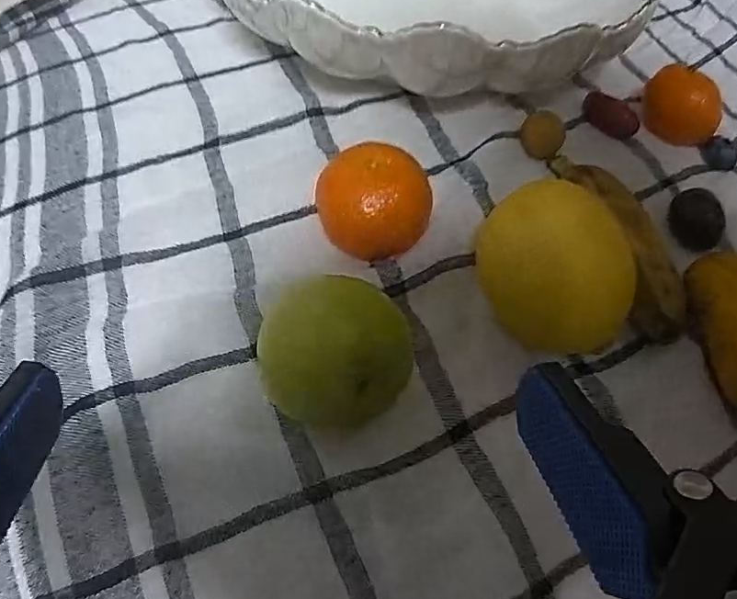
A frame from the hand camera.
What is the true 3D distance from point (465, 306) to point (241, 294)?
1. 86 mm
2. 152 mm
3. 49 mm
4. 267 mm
1
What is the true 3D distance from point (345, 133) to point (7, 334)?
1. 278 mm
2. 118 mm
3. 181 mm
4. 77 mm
3
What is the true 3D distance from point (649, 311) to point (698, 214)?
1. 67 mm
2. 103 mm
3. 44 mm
1
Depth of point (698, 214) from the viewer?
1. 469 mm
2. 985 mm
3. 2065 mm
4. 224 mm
4
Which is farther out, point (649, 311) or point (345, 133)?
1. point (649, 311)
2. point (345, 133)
2
